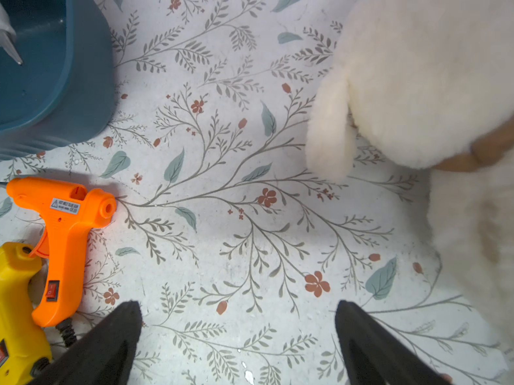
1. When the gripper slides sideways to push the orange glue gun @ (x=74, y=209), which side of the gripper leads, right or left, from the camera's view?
Left.
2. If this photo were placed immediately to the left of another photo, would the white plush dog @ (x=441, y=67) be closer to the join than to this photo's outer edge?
Yes.
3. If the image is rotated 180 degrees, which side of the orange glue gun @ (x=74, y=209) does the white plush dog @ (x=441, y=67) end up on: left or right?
Left.
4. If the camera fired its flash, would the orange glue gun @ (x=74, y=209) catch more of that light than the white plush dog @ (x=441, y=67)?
No.
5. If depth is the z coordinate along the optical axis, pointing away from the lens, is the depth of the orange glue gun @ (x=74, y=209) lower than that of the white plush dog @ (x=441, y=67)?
No.
